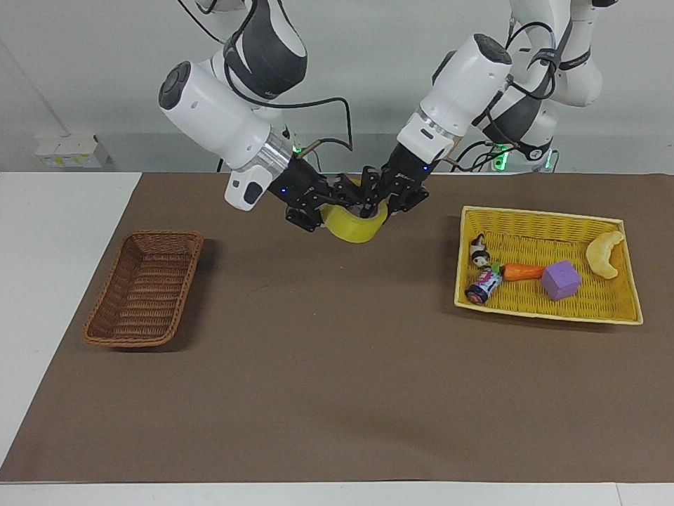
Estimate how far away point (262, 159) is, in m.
0.611
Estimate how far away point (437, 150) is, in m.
0.640
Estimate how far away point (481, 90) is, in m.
0.615
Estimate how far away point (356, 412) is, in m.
0.849
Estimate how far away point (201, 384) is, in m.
0.880
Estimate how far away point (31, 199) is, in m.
1.171
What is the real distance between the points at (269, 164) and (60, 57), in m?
1.561
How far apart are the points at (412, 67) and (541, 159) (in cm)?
66.2
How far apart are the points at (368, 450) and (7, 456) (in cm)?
66.7
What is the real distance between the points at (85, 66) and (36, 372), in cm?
127.3
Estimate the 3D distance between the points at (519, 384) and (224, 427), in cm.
59.2
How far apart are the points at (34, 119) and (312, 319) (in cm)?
172.4
